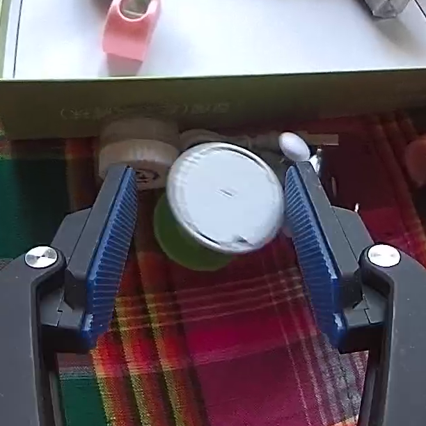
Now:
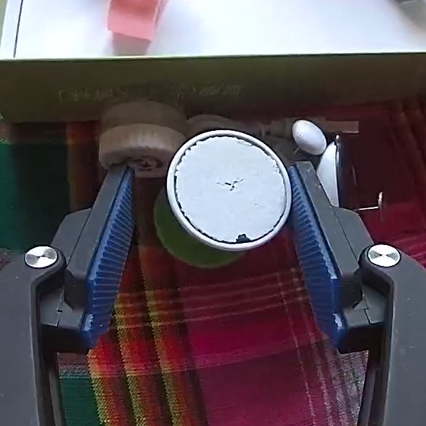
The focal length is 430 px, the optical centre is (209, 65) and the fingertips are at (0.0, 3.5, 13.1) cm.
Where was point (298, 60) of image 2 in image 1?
[284, 78]
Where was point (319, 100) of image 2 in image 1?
[303, 115]
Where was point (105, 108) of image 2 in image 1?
[104, 125]
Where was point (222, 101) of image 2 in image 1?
[212, 118]
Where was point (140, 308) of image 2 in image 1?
[141, 310]
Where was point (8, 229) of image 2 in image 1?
[13, 241]
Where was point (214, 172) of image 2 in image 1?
[212, 180]
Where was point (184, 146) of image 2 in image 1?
[180, 157]
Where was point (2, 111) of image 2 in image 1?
[5, 128]
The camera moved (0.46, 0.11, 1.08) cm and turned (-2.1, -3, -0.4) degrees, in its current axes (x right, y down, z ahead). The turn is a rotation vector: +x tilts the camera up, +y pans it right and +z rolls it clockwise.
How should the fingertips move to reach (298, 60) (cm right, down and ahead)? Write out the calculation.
Same point in image 1: (284, 78)
Lens distortion: small
Without the rotation = (284, 78) rotated by (2.1, 3, 0.4) degrees = (307, 63)
Shift in x = 307 - 298 = 9 px, too small to triangulate
Depth by eye ≈ 13.1 cm
Right of the camera = (x - centre x) · depth / focal length = (298 - 209) · 13.1 / 430 = 2.7 cm
Down from the camera = (y - centre y) · depth / focal length = (60 - 65) · 13.1 / 430 = -0.2 cm
From the fingertips = (right, down, depth) - fingertips = (2.7, -0.2, 13.1) - (0.0, 3.5, 13.1) = (2.7, -3.7, 0.0) cm
Between the fingers? no
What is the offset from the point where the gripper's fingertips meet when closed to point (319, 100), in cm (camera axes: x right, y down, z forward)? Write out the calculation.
Same point in image 1: (303, 115)
Lens distortion: small
Without the rotation = (303, 115) rotated by (2.1, 3, 0.4) degrees = (326, 100)
Shift in x = 326 - 319 = 7 px, too small to triangulate
Depth by eye ≈ 15.4 cm
Right of the camera ≈ 4.1 cm
Down from the camera ≈ 1.3 cm
From the fingertips = (right, down, depth) - fingertips = (4.1, 1.3, 15.4) - (0.0, 3.5, 13.1) = (4.1, -2.2, 2.3) cm
Between the fingers? no
